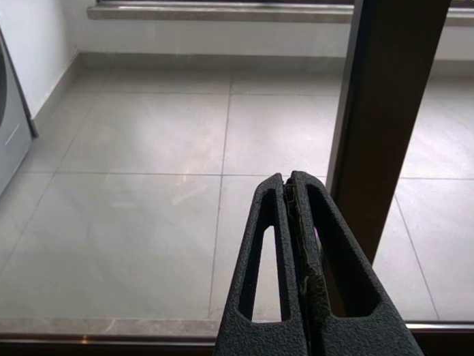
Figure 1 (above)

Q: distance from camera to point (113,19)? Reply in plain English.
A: From the lens, point (113,19) is about 80.4 inches away.
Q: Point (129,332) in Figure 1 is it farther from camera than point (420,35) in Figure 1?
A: Yes.
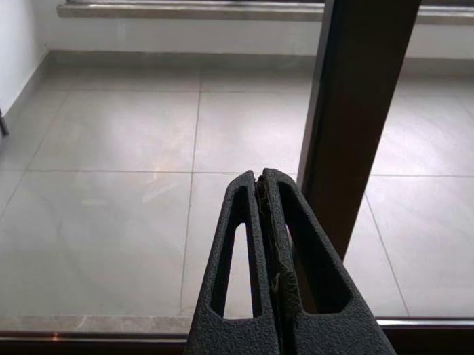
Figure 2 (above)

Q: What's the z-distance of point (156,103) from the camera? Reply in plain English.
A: The distance between the camera and point (156,103) comes out to 74.0 inches.
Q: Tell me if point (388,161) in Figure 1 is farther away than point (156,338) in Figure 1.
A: No.
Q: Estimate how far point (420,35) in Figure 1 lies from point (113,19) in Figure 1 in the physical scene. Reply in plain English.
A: The Euclidean distance from point (113,19) in Figure 1 to point (420,35) in Figure 1 measures 71.1 inches.
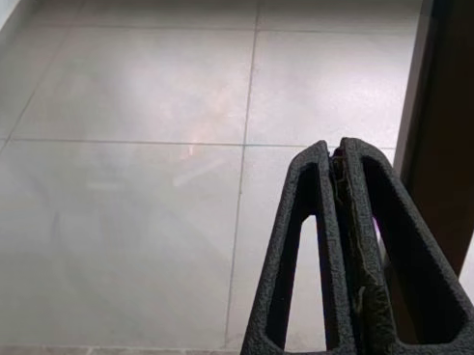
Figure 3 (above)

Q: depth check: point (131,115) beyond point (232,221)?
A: Yes.
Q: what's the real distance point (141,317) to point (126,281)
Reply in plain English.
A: Measured point to point, point (141,317) and point (126,281) are 3.7 inches apart.
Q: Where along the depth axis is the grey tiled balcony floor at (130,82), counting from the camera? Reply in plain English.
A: The camera sees the grey tiled balcony floor at (130,82) at a depth of 69.8 inches.
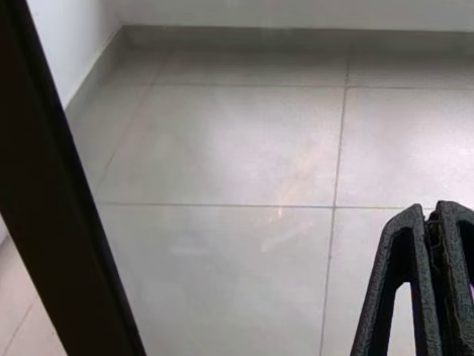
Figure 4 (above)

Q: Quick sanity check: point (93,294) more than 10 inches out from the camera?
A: Yes.
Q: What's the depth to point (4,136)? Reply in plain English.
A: The camera is separated from point (4,136) by 25.5 inches.
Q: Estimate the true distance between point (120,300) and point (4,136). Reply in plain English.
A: Point (120,300) and point (4,136) sit about 8.9 inches from each other.
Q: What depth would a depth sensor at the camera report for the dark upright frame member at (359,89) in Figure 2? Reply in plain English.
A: The distance between the lens and the dark upright frame member at (359,89) in Figure 2 is 22.3 inches.
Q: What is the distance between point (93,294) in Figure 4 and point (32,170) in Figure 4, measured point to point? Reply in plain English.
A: Point (32,170) in Figure 4 lies at a distance from point (93,294) in Figure 4 of about 6.7 inches.
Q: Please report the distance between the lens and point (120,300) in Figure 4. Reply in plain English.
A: The distance from the camera to point (120,300) in Figure 4 is 30.4 inches.
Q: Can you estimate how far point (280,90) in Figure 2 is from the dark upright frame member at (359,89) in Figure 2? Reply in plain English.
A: In the real scene, the dark upright frame member at (359,89) in Figure 2 and point (280,90) in Figure 2 are separated by 57.2 inches, point to point.
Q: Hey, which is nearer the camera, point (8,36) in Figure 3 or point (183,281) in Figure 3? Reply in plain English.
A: Of point (8,36) in Figure 3 and point (183,281) in Figure 3, nearest the camera position is point (183,281) in Figure 3.
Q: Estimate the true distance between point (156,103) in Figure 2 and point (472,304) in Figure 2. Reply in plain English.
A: Taking depth into account, point (156,103) in Figure 2 and point (472,304) in Figure 2 are 54.2 inches apart.
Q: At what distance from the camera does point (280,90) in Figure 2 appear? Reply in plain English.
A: Point (280,90) in Figure 2 lies at roughly 78.5 inches from the camera.
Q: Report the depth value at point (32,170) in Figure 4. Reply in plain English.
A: From the lens, point (32,170) in Figure 4 is about 26.2 inches away.
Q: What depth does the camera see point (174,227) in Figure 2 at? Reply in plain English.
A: The distance between the lens and point (174,227) in Figure 2 is 53.5 inches.
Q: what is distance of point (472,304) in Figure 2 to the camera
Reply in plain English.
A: Looking through the camera, point (472,304) in Figure 2 is about 47.6 inches away.
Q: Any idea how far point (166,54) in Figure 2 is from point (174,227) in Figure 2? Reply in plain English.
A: The direct distance between point (166,54) in Figure 2 and point (174,227) in Figure 2 works out to 41.8 inches.
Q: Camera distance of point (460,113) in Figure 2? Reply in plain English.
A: Seen from the camera, point (460,113) in Figure 2 lies at a depth of 73.5 inches.
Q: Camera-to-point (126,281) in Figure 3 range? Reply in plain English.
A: The depth of point (126,281) in Figure 3 is 49.9 inches.
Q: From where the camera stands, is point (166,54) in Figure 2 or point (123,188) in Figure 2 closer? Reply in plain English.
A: In the depth comparison of point (166,54) in Figure 2 and point (123,188) in Figure 2, the closer one is point (123,188) in Figure 2.
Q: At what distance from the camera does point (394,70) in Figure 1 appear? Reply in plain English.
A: The depth of point (394,70) in Figure 1 is 21.1 inches.
